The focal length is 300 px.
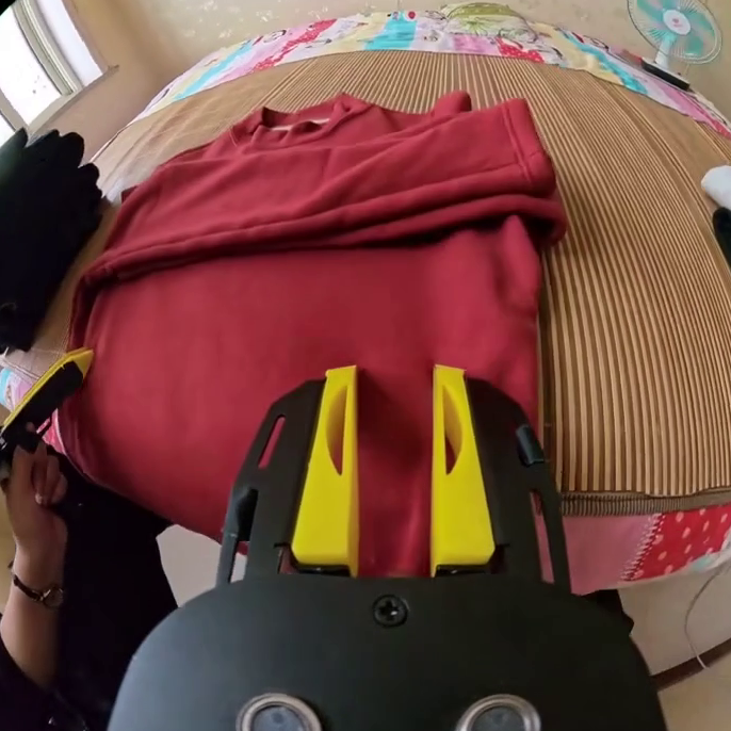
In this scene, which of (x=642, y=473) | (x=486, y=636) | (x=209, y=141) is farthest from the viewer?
(x=209, y=141)

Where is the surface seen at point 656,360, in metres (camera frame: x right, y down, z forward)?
(0.216, -0.007, 0.157)

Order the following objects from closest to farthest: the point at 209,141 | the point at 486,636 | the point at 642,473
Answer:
the point at 486,636 < the point at 642,473 < the point at 209,141

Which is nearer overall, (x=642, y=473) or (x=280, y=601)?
(x=280, y=601)

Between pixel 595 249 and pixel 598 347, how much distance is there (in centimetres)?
10.2

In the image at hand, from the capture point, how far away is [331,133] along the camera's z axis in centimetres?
28.8

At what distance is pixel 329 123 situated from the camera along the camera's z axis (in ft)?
0.95

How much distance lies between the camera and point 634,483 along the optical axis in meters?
0.13

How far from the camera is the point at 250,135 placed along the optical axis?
1.091ft

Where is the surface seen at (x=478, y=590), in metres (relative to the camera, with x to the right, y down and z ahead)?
(0.020, 0.042, 0.043)

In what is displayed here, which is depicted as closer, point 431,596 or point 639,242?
point 431,596

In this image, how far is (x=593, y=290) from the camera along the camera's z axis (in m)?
0.19

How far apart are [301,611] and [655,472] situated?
22.0 cm

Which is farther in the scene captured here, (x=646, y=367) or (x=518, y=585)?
(x=646, y=367)

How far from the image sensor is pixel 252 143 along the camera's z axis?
316mm

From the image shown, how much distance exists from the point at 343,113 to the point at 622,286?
1.168 feet

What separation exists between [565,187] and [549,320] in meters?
0.18

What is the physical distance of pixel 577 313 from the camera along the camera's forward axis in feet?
0.59

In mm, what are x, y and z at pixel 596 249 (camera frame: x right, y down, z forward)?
(198, -104, 202)

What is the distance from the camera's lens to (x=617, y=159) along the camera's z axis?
25.2 centimetres

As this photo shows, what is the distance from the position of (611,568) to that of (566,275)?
0.22m

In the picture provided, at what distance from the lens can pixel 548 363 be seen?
16.9 cm

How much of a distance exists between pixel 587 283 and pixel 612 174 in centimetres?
21.6
